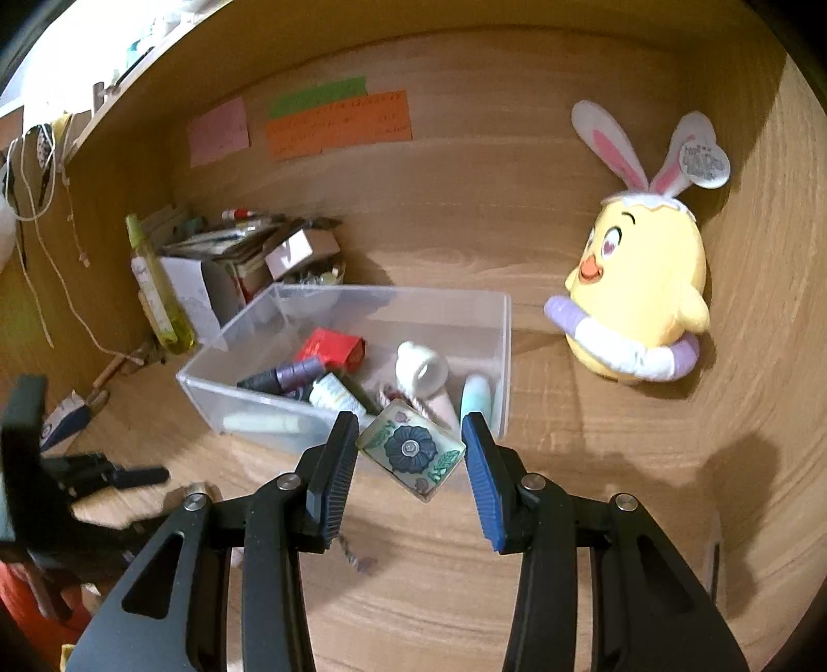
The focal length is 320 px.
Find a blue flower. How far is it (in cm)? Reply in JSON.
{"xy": [412, 448], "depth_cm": 11.3}
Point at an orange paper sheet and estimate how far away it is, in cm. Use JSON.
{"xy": [377, 117], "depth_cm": 30.4}
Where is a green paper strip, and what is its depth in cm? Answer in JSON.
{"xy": [331, 92], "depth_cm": 29.2}
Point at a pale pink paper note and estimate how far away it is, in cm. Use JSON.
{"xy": [216, 134], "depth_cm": 35.1}
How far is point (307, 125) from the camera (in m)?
0.33
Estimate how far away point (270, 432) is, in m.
0.23
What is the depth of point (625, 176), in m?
0.23
